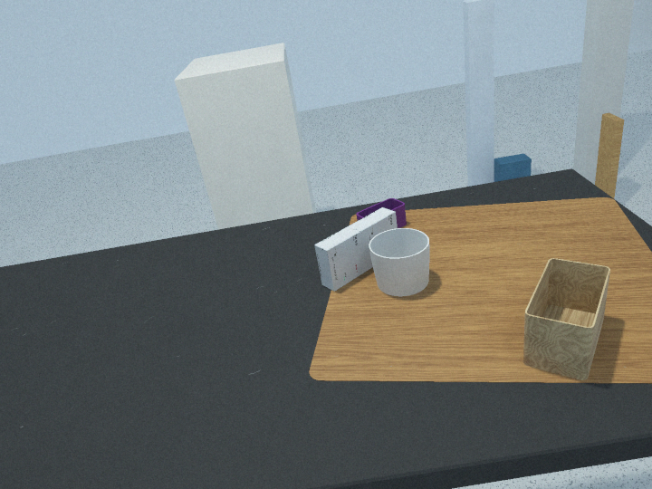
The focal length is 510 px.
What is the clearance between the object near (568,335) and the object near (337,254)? 218 mm
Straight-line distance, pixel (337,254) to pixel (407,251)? 97 mm
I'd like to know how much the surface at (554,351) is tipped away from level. 90°
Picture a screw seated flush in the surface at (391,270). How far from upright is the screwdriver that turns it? 87°
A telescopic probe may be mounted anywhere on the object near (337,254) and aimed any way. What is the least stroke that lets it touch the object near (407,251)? 18 mm
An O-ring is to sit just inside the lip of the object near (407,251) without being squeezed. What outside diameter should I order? 71 mm
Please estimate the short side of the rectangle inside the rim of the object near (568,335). 55 mm
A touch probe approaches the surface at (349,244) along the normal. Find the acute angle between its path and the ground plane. 0°
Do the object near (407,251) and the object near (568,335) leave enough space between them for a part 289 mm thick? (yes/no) no
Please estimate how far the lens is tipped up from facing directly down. 61°
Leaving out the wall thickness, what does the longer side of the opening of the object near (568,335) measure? 102 mm
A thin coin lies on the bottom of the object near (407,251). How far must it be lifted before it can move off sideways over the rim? 52 mm
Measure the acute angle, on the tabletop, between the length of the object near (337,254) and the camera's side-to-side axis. 40°
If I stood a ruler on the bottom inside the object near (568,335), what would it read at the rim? 61 mm
